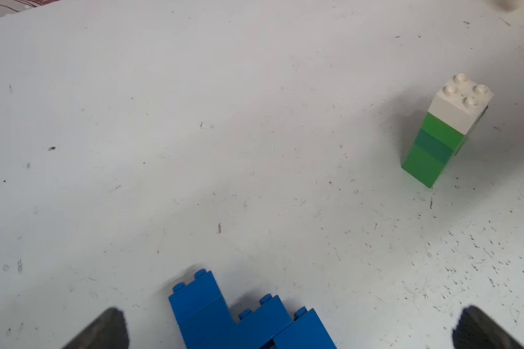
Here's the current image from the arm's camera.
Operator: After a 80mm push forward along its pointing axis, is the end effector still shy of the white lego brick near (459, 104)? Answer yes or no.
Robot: Yes.
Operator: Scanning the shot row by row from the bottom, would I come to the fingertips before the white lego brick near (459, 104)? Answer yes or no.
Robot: Yes.
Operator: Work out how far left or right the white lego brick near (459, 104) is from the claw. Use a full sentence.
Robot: The TCP must translate sideways to align with the white lego brick near (459, 104), by 0.123m to the right.
